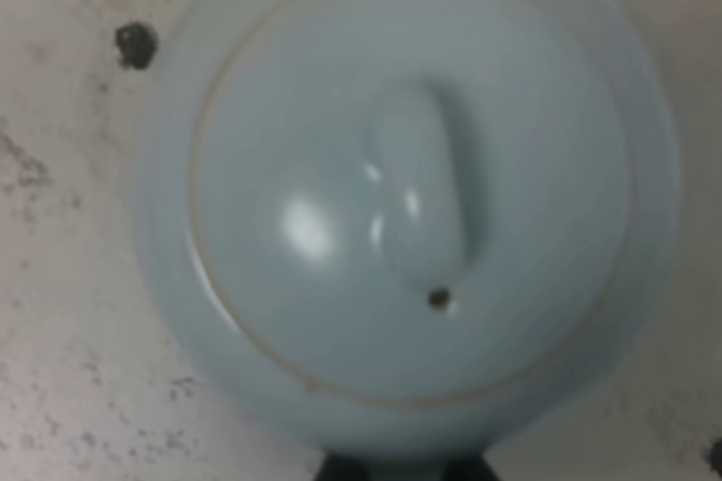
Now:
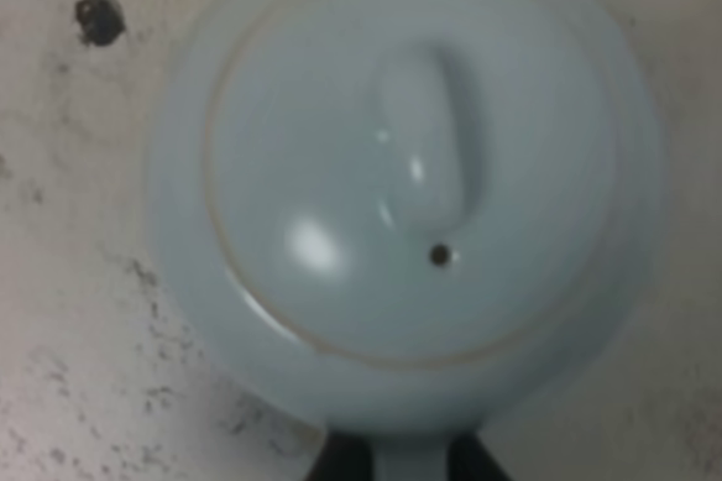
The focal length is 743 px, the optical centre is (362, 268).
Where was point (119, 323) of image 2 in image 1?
[148, 319]
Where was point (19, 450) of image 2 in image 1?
[53, 433]
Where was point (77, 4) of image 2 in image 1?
[117, 31]
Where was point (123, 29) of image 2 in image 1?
[157, 52]
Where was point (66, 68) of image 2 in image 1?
[106, 88]
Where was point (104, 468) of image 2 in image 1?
[131, 450]
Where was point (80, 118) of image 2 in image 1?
[118, 132]
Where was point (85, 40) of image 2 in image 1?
[124, 63]
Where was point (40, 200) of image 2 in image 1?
[78, 206]
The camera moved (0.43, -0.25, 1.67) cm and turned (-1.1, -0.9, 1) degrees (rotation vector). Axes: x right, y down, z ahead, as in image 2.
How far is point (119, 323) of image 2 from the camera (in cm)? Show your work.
Same point in image 1: (148, 319)
Lens distortion: small
Corrected for the turn = (148, 319) rotated by (1.1, 0.9, -1) degrees = (162, 308)
Parallax in x = 162 − 119 = 43 px
Pixels from centre = 162 − 362 = -200 px
Depth = (focal length × move right − pixels from centre × move ahead) / parallax = (743 × 0.43 − (-200) × 1.67) / 43 = (319.49 − (-334)) / 43 = 653.49 / 43 = 15.2 cm
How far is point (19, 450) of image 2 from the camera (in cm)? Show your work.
Same point in image 1: (53, 433)
Lens distortion: small
Corrected for the turn = (53, 433) rotated by (1.1, 0.9, -1) degrees = (71, 422)
Parallax in x = 71 − 19 = 52 px
Pixels from centre = 71 − 362 = -291 px
Depth = (focal length × move right − pixels from centre × move ahead) / parallax = (743 × 0.43 − (-291) × 1.67) / 52 = (319.49 − (-485.97)) / 52 = 805.46 / 52 = 15.5 cm
